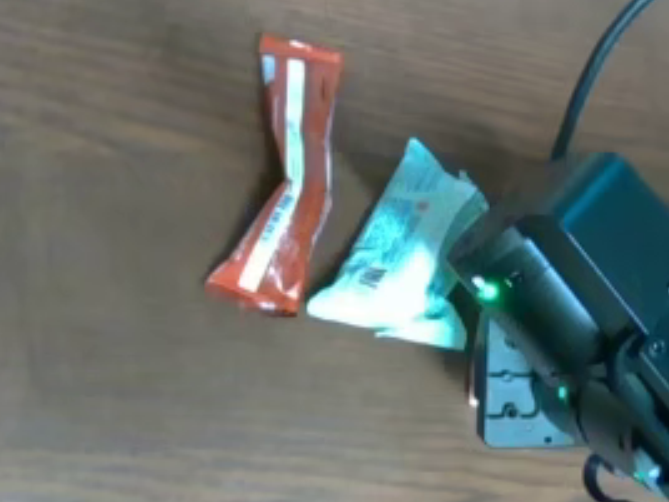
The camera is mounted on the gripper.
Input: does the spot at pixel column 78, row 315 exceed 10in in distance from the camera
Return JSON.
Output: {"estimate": true}
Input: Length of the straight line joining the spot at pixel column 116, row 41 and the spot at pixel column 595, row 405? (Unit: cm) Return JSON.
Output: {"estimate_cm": 33.9}
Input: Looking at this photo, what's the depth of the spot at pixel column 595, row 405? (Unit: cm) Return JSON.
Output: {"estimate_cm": 26.1}
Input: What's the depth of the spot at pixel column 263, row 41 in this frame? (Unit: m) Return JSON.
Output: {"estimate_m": 0.484}
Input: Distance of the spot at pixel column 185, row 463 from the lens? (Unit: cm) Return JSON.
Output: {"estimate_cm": 41.1}
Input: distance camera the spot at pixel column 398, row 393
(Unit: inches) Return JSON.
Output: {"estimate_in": 17.7}
